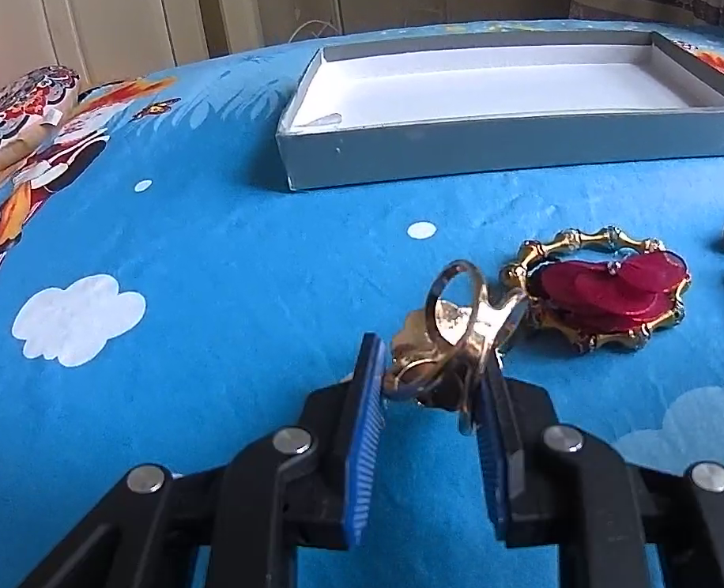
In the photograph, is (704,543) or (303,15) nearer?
(704,543)

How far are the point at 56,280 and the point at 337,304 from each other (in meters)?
0.166

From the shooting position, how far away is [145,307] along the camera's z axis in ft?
0.677

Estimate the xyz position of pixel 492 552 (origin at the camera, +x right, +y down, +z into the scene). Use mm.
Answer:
(32, 71, 114)

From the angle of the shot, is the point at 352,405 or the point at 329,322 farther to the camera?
the point at 329,322

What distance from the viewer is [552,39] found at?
0.334 meters

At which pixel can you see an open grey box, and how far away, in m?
(508,156), 0.233 m

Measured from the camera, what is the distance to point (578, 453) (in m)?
0.069

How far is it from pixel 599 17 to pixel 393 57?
0.499 m

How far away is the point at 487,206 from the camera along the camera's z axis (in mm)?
222

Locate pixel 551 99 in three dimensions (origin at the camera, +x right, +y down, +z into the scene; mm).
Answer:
(128, -131, 295)

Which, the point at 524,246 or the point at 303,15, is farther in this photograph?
the point at 303,15

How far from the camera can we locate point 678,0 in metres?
0.538

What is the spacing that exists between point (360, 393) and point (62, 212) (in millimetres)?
295

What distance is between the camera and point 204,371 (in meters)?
0.176

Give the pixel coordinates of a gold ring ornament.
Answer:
(459, 322)

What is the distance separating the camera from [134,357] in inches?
7.33

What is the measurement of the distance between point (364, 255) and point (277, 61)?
0.305m

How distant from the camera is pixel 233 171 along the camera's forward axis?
0.284 m
